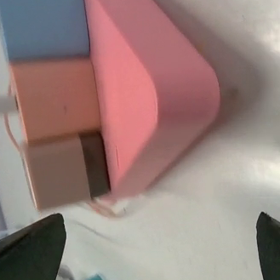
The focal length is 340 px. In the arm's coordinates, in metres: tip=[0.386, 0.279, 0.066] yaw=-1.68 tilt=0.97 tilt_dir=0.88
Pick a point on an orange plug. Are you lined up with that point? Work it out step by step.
Orange plug: pixel (54, 98)
Spot straight below the gripper: (234, 192)
Error right in the image: about -0.075 m
Error up in the image: about 0.047 m
Image right, in the arm's axes = (cos(yaw), sin(yaw)) = (cos(-1.68), sin(-1.68)) = (-0.109, -0.994)
Image up, in the arm's axes = (-sin(yaw), cos(yaw)) = (0.994, -0.109)
Move = error right * image right + error up * image up = -0.075 * (-0.109, -0.994) + 0.047 * (0.994, -0.109) = (0.055, 0.069) m
Target = tip + move = (0.386, 0.279) + (0.055, 0.069) = (0.441, 0.348) m
Distance to move = sqrt(0.055^2 + 0.069^2) = 0.088 m
Lined up (within 0.02 m)? 0.088 >= 0.02, so no
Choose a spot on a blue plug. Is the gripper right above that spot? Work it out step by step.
Blue plug: pixel (37, 17)
Spot straight below the gripper: (234, 192)
Error right in the image: about -0.081 m
Error up in the image: about 0.087 m
Image right, in the arm's axes = (cos(yaw), sin(yaw)) = (cos(-1.68), sin(-1.68)) = (-0.109, -0.994)
Image up, in the arm's axes = (-sin(yaw), cos(yaw)) = (0.994, -0.109)
Move = error right * image right + error up * image up = -0.081 * (-0.109, -0.994) + 0.087 * (0.994, -0.109) = (0.095, 0.071) m
Target = tip + move = (0.386, 0.279) + (0.095, 0.071) = (0.481, 0.350) m
Distance to move = sqrt(0.095^2 + 0.071^2) = 0.119 m
Lined up (within 0.02 m)? 0.119 >= 0.02, so no
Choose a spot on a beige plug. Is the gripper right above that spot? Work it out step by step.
Beige plug: pixel (58, 173)
Spot straight below the gripper: (234, 192)
Error right in the image: about -0.073 m
Error up in the image: about 0.006 m
Image right, in the arm's axes = (cos(yaw), sin(yaw)) = (cos(-1.68), sin(-1.68)) = (-0.109, -0.994)
Image up, in the arm's axes = (-sin(yaw), cos(yaw)) = (0.994, -0.109)
Move = error right * image right + error up * image up = -0.073 * (-0.109, -0.994) + 0.006 * (0.994, -0.109) = (0.014, 0.072) m
Target = tip + move = (0.386, 0.279) + (0.014, 0.072) = (0.400, 0.351) m
Distance to move = sqrt(0.014^2 + 0.072^2) = 0.073 m
Lined up (within 0.02 m)? 0.073 >= 0.02, so no
